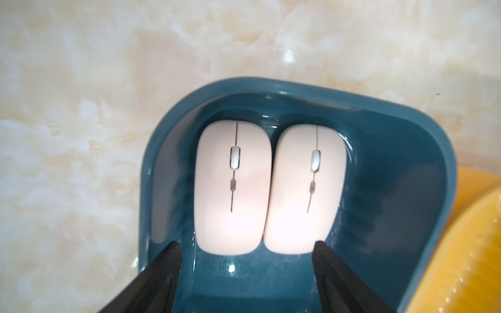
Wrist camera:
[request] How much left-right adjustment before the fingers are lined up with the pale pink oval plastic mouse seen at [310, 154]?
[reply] About 1.8 inches to the right, I think.
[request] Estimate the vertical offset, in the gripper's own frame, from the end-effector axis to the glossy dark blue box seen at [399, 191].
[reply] 0.6 inches up in the wrist view.
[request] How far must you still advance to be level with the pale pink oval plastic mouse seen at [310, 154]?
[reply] The pale pink oval plastic mouse seen at [310, 154]: 2.0 inches.
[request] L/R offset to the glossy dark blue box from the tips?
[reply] My estimate is 3.9 inches to the right.
